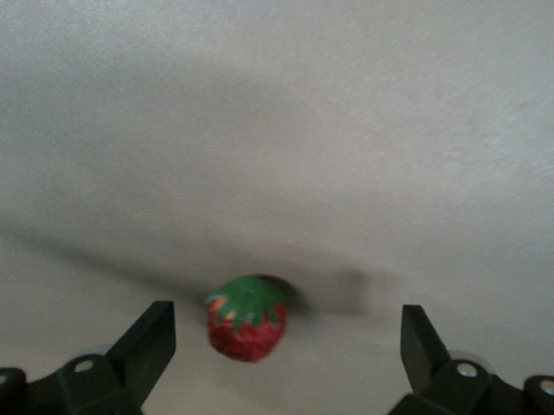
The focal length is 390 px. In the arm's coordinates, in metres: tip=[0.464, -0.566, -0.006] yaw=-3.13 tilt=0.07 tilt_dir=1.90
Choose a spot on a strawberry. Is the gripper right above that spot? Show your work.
Strawberry: pixel (246, 308)
Where the gripper would land: (288, 324)
Offset right in the image ≈ -0.015 m
Offset up in the image ≈ 0.017 m
Image right, in the arm's axes = (cos(yaw), sin(yaw)) = (cos(-3.13), sin(-3.13)) = (-1.000, -0.012)
Image up, in the arm's axes = (-sin(yaw), cos(yaw)) = (0.012, -1.000)
Move = offset right · image right + offset up · image up = -0.015 · (-1.000, -0.012) + 0.017 · (0.012, -1.000) = (0.015, -0.017) m
New position = tip + move = (0.464, -0.566) + (0.015, -0.017) = (0.479, -0.583) m
Distance to move = √(0.015² + (-0.017)²) = 0.023 m
Lined up (within 0.02 m)? 0.023 ≥ 0.02, so no
